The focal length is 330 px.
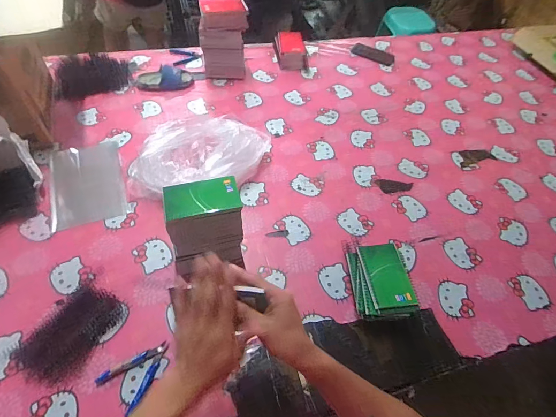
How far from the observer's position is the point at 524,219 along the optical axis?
35.21 inches

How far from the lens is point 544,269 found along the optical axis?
2.657 feet

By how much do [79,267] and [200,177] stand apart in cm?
32.1

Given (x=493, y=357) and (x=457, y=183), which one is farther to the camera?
(x=457, y=183)

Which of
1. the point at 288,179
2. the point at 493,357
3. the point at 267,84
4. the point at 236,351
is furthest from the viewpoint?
the point at 267,84

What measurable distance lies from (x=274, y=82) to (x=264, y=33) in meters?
1.098

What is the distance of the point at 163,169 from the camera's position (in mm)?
772

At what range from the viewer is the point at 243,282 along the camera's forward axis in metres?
0.437

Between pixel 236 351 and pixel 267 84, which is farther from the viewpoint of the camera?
pixel 267 84

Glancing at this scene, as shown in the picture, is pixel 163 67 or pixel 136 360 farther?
pixel 163 67

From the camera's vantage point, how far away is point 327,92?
3.833 feet

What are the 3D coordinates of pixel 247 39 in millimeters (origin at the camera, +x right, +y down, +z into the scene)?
(-191, -1057, 2032)

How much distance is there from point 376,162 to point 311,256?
38.2cm

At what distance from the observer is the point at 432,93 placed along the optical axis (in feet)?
4.021

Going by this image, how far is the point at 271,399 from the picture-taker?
0.595 m

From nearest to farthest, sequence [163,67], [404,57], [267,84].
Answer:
[163,67] → [267,84] → [404,57]

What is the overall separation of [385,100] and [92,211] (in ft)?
3.357

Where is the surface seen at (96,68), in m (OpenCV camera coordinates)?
(-0.603, -0.463, 1.079)

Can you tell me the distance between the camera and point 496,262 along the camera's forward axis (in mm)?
804

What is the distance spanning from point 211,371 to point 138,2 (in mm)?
1987

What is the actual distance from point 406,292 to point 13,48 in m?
1.038

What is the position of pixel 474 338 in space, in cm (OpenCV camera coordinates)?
(40.8, 26.9, 68.9)

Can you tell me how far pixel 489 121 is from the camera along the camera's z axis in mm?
1176
